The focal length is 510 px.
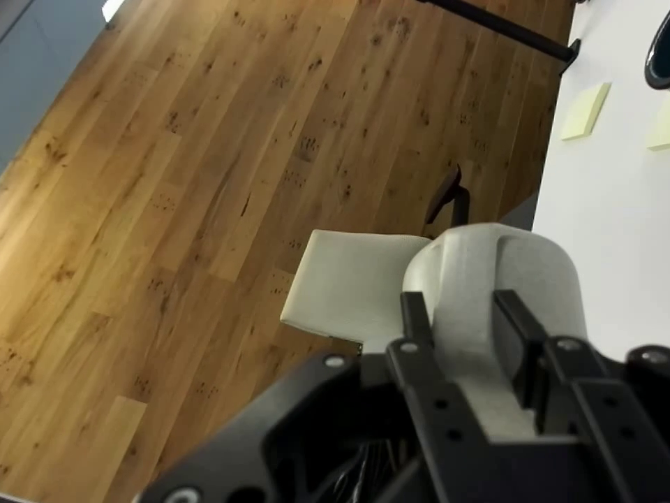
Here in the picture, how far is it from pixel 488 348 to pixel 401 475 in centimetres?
7.2

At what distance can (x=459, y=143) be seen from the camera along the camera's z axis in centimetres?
189.6

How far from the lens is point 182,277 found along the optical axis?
1.652 metres

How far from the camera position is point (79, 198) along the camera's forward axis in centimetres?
165.7

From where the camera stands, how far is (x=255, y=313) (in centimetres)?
166.1

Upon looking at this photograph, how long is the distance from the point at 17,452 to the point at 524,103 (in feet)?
6.711

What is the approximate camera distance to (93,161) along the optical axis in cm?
168.8

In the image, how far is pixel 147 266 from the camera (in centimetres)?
164.3

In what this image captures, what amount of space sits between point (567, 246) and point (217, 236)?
1.264m

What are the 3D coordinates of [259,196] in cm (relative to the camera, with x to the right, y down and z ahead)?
(-25.2, -18.4, 174.3)

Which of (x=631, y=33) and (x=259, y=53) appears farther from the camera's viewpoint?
(x=259, y=53)

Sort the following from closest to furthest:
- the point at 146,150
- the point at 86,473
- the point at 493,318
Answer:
1. the point at 493,318
2. the point at 86,473
3. the point at 146,150

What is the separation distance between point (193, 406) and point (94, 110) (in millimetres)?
999

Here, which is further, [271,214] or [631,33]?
[271,214]

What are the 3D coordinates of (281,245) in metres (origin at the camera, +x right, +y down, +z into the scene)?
(-0.175, -0.020, 1.721)

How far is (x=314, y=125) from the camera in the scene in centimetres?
182.3

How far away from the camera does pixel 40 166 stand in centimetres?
166.7

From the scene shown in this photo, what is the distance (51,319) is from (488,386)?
168.4 centimetres

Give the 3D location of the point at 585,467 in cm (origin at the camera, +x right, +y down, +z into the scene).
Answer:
(4.3, 3.7, 8.6)

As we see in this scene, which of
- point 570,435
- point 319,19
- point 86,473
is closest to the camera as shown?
point 570,435

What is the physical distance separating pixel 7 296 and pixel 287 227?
84.1 centimetres

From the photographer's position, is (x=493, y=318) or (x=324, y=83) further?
(x=324, y=83)

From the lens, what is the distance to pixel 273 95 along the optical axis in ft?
5.975
